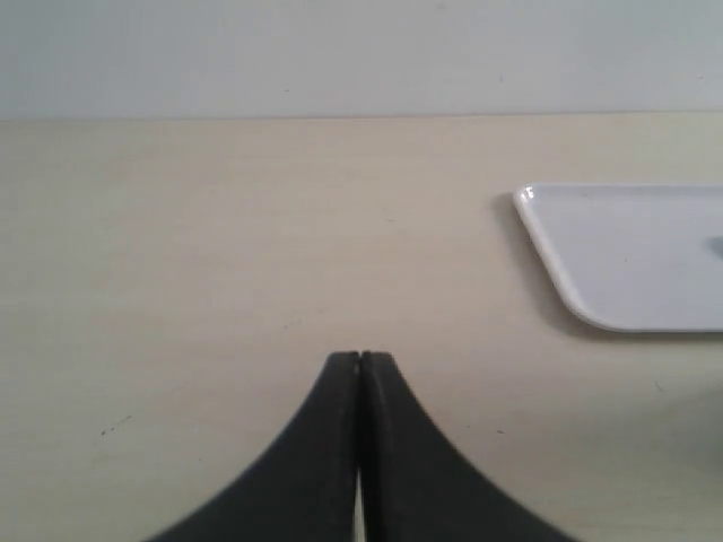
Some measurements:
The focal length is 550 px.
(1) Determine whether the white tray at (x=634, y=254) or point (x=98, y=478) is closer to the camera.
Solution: point (x=98, y=478)
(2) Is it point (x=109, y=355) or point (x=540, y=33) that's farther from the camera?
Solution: point (x=540, y=33)
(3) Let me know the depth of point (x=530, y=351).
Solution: 331 millimeters
